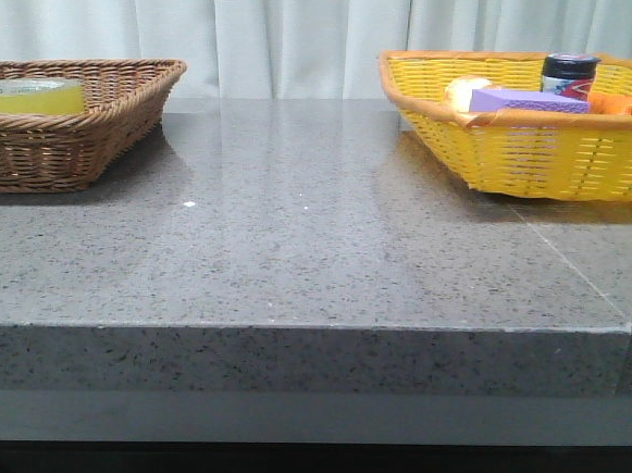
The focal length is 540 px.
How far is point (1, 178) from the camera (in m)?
0.401
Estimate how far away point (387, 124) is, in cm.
84.4
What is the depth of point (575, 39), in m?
0.832
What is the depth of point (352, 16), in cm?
80.4
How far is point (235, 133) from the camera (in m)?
0.854
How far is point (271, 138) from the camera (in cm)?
86.8
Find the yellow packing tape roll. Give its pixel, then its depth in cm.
(12, 96), 52.5 cm
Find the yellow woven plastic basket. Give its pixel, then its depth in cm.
(552, 156), 34.2 cm
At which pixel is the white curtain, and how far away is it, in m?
(231, 44), 0.798 m
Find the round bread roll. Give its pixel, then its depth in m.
(458, 94), 0.586 m
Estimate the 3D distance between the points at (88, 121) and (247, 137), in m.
0.500
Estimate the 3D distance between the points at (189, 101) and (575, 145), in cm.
62.8
